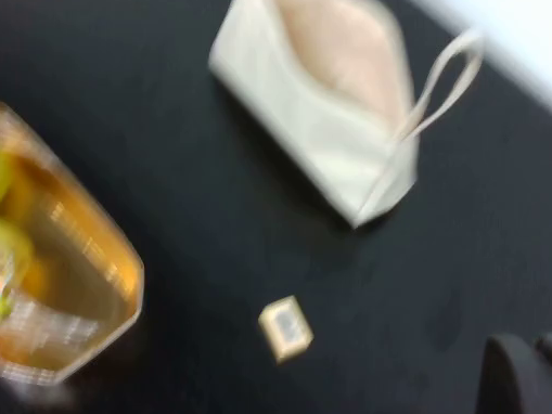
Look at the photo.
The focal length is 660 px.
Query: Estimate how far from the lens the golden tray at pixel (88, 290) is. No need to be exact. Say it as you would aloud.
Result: Seventeen inches
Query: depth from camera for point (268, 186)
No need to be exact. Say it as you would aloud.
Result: Twenty inches
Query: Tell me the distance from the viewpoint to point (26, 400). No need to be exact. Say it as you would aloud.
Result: Sixteen inches
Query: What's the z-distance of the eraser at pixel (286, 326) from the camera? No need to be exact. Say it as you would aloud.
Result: Eighteen inches
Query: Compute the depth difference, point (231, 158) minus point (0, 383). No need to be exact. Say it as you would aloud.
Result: Four inches
